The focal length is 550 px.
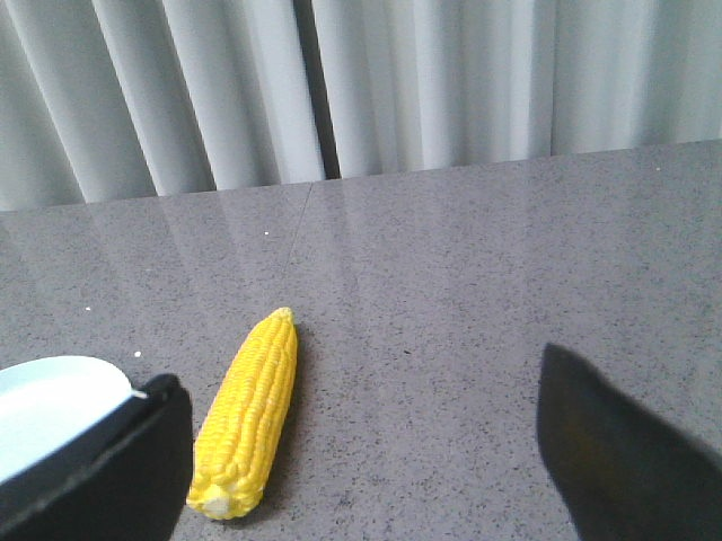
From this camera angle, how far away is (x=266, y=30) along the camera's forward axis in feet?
2.20

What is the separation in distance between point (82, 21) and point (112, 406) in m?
0.51

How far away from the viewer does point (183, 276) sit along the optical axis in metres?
0.59

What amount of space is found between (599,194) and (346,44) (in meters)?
0.34

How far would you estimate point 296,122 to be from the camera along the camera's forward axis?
0.73m

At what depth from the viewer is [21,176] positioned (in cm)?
79.7

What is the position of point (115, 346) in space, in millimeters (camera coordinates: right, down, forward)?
(-215, 79, 497)

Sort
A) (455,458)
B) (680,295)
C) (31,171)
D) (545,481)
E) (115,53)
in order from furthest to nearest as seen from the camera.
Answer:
(31,171) → (115,53) → (680,295) → (455,458) → (545,481)

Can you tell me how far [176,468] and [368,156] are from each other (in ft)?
2.23

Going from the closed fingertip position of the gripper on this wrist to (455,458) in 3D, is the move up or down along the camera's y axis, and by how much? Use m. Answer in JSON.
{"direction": "down", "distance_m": 0.094}

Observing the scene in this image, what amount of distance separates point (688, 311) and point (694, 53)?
1.287 feet

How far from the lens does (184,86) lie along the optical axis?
0.74 meters

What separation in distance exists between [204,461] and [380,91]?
0.53 meters

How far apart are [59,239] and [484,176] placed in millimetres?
539

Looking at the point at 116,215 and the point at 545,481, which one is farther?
the point at 116,215

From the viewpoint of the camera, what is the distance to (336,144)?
2.452ft

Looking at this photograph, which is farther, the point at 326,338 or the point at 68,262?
the point at 68,262

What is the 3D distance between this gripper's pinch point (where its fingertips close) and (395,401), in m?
0.29

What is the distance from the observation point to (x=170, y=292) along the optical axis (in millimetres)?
561

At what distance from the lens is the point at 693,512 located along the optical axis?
67 mm

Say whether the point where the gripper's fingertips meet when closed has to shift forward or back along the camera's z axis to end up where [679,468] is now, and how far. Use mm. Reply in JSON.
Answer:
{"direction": "back", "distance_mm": 42}

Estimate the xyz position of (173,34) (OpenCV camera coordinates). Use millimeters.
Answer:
(-221, -268, 671)

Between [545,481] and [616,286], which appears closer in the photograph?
[545,481]

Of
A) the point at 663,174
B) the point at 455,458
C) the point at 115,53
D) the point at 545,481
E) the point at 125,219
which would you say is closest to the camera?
the point at 545,481

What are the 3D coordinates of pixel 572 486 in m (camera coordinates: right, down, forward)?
(0.039, 0.042, 0.103)

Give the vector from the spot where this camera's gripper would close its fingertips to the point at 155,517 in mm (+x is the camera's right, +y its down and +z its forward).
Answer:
(-38, 13, -19)

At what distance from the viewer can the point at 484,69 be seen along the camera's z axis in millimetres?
692
